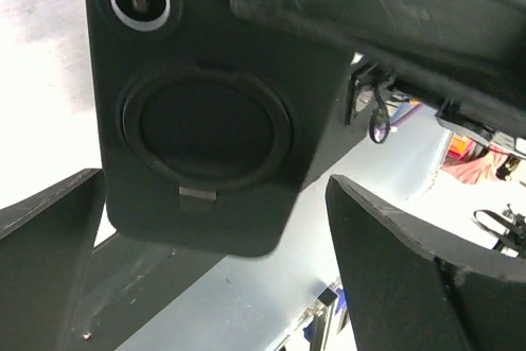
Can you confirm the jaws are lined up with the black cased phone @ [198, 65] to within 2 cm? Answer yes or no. no
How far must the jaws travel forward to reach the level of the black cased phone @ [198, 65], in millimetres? 8 mm
